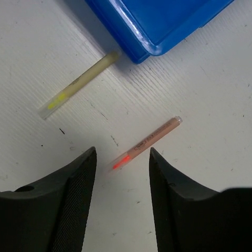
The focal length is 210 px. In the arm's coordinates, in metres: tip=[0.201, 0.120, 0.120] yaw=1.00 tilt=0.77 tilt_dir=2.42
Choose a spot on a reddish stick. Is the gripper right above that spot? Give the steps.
Reddish stick: pixel (146, 141)
Going straight down, the gripper lands at: (112, 130)
Gap right in the picture ≈ 0.044 m
Gap up in the picture ≈ -0.015 m
Picture right, in the arm's axes = (cos(yaw), sin(yaw)) = (cos(1.00), sin(1.00)) = (0.540, 0.841)
Picture up, in the arm's axes = (-sin(yaw), cos(yaw)) = (-0.841, 0.540)
Move = gap right × picture right + gap up × picture up = 0.044 × (0.540, 0.841) + (-0.015) × (-0.841, 0.540) = (0.036, 0.029) m
Target = tip + move = (0.201, 0.120) + (0.036, 0.029) = (0.237, 0.149) m
Distance to move = √(0.036² + 0.029²) = 0.046 m
Lined up (within 0.02 m)? 0.046 ≥ 0.02, so no
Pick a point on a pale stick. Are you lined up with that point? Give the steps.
Pale stick: pixel (79, 84)
Going straight down, the gripper lands at: (112, 130)
Gap right in the picture ≈ -0.039 m
Gap up in the picture ≈ 0.055 m
Picture right, in the arm's axes = (cos(yaw), sin(yaw)) = (cos(1.00), sin(1.00)) = (0.540, 0.841)
Picture up, in the arm's axes = (-sin(yaw), cos(yaw)) = (-0.841, 0.540)
Move = gap right × picture right + gap up × picture up = -0.039 × (0.540, 0.841) + 0.055 × (-0.841, 0.540) = (-0.067, -0.003) m
Target = tip + move = (0.201, 0.120) + (-0.067, -0.003) = (0.134, 0.117) m
Distance to move = √((-0.067)² + (-0.003)²) = 0.067 m
Lined up (within 0.02 m)? 0.067 ≥ 0.02, so no
